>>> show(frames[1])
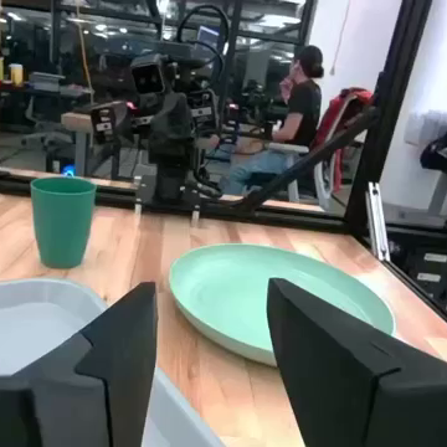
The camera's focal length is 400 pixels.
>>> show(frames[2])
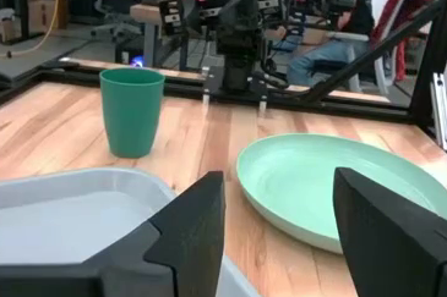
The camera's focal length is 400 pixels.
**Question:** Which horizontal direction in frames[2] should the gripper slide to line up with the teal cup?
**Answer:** Left

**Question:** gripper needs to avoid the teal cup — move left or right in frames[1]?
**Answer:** Right

